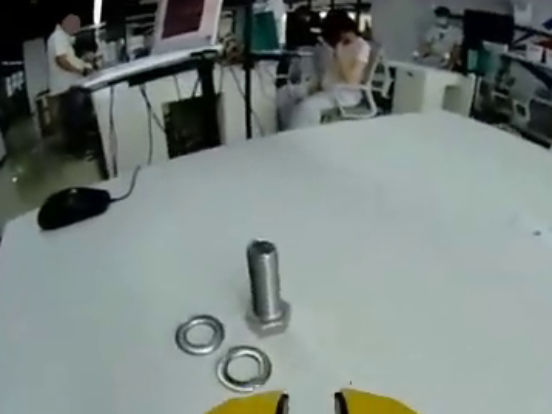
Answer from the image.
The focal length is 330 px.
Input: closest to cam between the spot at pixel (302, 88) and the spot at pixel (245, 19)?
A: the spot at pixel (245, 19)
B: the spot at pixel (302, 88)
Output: A
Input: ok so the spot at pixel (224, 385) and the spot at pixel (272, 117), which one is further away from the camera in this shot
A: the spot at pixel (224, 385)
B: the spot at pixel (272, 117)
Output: B
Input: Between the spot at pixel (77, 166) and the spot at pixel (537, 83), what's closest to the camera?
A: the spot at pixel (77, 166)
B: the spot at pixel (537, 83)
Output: A
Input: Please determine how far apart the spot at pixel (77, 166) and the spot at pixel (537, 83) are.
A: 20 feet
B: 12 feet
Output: A
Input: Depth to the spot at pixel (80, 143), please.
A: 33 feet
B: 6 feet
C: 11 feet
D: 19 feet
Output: C
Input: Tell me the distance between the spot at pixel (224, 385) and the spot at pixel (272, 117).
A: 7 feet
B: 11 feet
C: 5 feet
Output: A
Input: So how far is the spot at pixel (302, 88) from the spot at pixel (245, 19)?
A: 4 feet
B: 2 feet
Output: B
